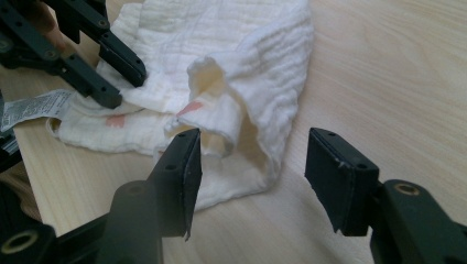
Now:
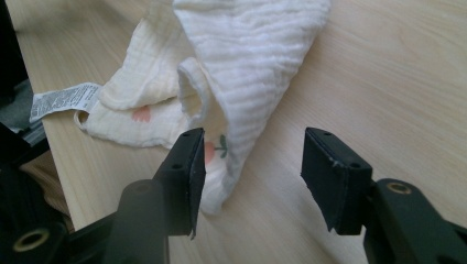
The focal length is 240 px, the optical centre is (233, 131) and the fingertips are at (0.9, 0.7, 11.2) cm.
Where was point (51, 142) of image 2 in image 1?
[22, 150]
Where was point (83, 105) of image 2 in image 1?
[55, 112]
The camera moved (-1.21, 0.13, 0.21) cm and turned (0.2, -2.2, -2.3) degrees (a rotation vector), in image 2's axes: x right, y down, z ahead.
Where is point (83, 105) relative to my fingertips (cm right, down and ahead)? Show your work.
Same point in image 1: (55, 112)
Lens distortion: small
Corrected for the turn = (55, 112) rotated by (-0.2, 2.2, 2.3) degrees = (70, 107)
Shift in x = 70 - 83 = -13 px
Pixels from centre = 70 - 233 = -163 px
Depth = (focal length * move right - pixels from centre * move ahead) / shift = (240 * (-1.21) - (-163) * 0.21) / (-13) = (-290.4 - (-34.23)) / (-13) = -256.17 / (-13) = 19.7 cm
Right of the camera = (x - centre x) * depth / focal length = (83 - 233) * 19.7 / 240 = -12.3 cm
Down from the camera = (y - centre y) * depth / focal length = (105 - 131) * 19.7 / 240 = -2.1 cm
From the fingertips = (right, down, depth) - fingertips = (-12.3, -2.1, 19.7) - (0.9, 0.7, 11.2) = (-13.2, -2.8, 8.5) cm
Between the fingers? no
